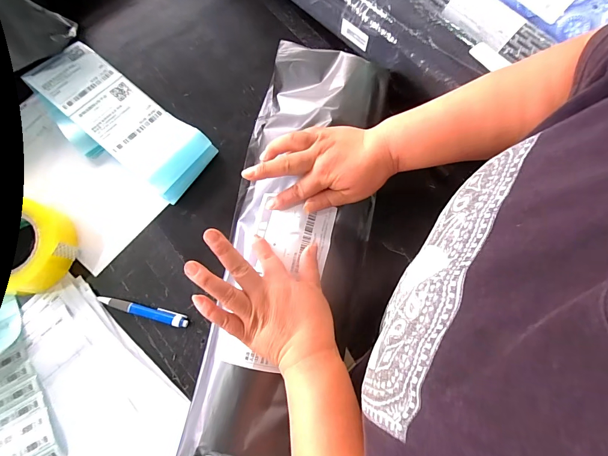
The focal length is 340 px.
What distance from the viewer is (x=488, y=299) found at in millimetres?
189

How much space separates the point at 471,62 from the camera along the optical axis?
0.436 metres

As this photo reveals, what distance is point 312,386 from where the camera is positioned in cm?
30.8

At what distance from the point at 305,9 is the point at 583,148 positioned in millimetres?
499

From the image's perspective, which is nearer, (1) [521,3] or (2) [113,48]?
(1) [521,3]

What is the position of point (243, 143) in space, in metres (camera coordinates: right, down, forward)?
(-0.091, -0.127, 0.516)

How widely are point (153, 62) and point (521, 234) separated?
0.587m

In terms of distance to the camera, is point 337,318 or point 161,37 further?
point 161,37

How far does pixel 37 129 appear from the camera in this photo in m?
0.530

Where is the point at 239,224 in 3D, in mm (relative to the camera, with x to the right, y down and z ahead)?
(-83, -5, 439)

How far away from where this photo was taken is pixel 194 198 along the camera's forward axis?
0.502 m

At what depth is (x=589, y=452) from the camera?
0.375 feet

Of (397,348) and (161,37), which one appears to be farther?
(161,37)

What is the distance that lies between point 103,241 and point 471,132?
485 millimetres

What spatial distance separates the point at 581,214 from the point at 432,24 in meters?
0.387

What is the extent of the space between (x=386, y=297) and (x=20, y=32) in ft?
2.089

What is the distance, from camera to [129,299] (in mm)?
462

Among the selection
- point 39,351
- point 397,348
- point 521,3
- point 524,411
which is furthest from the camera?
point 521,3

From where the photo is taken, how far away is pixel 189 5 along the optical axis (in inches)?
22.69

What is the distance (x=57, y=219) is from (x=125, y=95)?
0.208 meters

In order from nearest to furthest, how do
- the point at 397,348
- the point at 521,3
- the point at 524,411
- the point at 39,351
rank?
the point at 524,411, the point at 397,348, the point at 39,351, the point at 521,3

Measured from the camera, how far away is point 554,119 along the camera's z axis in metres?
0.246

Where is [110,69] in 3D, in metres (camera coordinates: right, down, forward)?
(-0.296, -0.244, 0.528)
